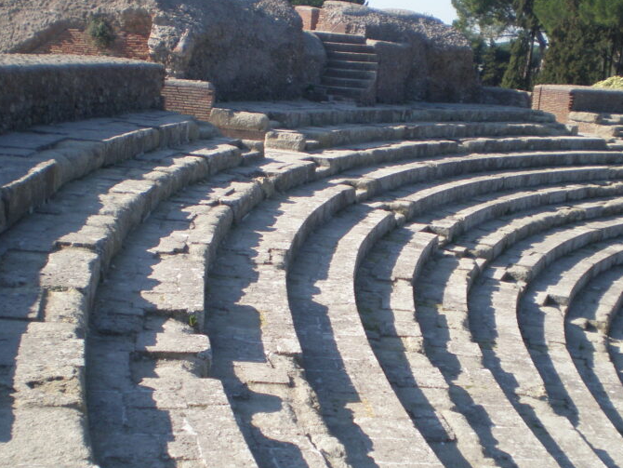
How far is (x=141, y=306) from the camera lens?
196 inches

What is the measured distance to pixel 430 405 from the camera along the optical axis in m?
5.51

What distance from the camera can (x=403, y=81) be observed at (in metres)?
17.3

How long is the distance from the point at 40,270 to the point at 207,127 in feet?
21.0

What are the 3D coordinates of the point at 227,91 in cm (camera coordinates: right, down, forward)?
(-127, -215, 1367)

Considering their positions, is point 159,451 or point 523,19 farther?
point 523,19

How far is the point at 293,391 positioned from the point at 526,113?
13810 millimetres

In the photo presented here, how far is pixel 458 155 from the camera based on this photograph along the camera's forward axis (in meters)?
13.8

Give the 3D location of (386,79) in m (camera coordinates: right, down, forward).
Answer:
(1.38, -2.85, 16.78)

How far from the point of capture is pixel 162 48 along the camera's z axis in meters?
12.6

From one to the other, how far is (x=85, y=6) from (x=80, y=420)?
1073 cm

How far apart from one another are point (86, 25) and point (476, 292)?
275 inches

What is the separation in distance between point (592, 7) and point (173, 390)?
30.0m

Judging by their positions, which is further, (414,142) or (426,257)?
(414,142)

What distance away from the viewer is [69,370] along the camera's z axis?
11.5 ft

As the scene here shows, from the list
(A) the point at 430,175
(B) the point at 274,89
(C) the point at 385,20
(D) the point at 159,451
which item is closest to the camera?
(D) the point at 159,451

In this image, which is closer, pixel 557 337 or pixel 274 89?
pixel 557 337

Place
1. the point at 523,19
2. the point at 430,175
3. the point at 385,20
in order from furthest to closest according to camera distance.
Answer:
the point at 523,19 > the point at 385,20 > the point at 430,175

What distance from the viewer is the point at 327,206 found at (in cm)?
934

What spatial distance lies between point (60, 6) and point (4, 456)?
36.5ft

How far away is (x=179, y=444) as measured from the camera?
348cm

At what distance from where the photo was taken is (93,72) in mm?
9460

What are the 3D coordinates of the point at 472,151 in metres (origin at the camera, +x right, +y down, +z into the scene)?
(2.54, -1.30, 14.21)
